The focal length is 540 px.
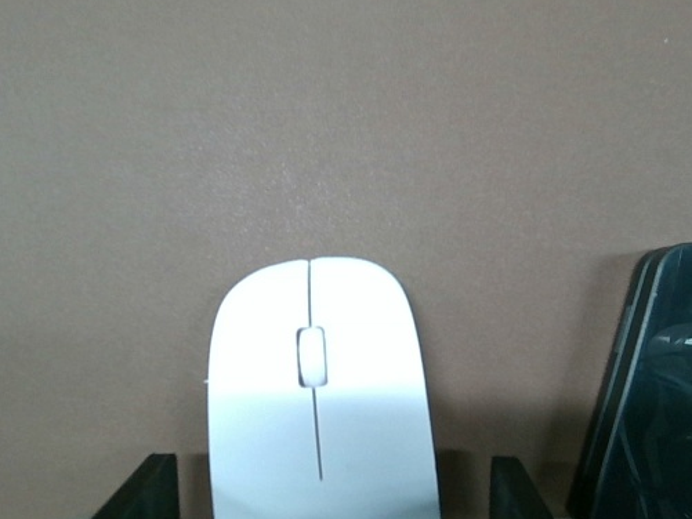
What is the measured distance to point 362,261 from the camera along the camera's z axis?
5.94 inches

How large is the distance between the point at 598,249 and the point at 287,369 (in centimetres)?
9.6

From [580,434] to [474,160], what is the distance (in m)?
0.085

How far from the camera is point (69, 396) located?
16.4cm

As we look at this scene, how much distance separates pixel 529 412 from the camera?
0.497 ft

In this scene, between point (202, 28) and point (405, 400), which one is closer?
point (405, 400)

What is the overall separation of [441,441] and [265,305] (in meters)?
0.064

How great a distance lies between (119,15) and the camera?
173mm

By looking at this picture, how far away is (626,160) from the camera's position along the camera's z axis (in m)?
0.155

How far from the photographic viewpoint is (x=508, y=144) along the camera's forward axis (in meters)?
0.159

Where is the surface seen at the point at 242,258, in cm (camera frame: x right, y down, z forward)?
(-3.1, 0.0, 16.3)

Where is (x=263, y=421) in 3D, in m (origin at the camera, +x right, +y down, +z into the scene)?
(-0.021, 0.041, 0.134)

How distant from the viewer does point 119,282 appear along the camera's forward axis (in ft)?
0.543

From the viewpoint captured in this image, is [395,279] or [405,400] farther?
[395,279]

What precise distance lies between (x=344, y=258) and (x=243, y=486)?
0.213 feet

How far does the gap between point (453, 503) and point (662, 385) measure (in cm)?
6.6

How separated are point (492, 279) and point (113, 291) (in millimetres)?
114

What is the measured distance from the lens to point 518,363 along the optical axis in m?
0.153

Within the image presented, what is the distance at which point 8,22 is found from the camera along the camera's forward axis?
175 millimetres

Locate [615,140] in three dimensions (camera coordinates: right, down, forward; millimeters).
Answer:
(80, -36, 156)
